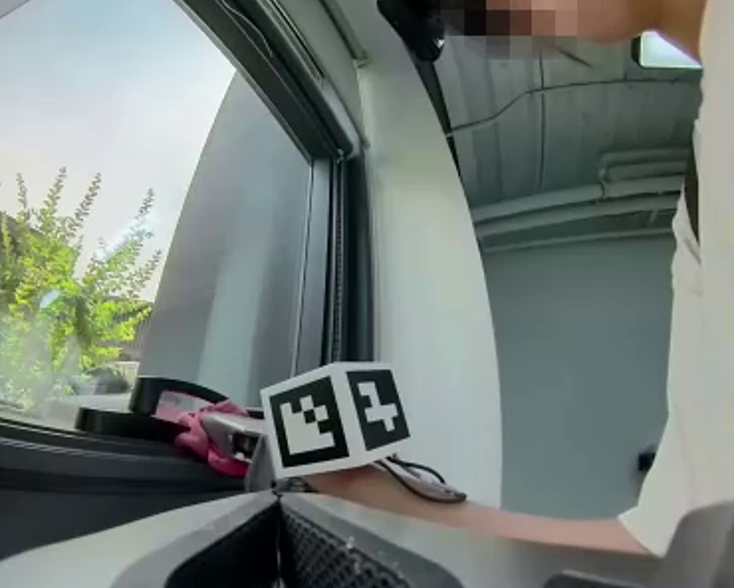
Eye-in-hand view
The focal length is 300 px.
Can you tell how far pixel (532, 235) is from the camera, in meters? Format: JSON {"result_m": 2.147}
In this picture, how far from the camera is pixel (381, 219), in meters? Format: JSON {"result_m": 0.741}
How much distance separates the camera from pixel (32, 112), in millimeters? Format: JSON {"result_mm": 986}
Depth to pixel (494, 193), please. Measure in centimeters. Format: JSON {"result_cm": 206.4}
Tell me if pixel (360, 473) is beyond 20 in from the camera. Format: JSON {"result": false}
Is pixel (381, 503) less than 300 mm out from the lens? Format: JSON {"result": true}
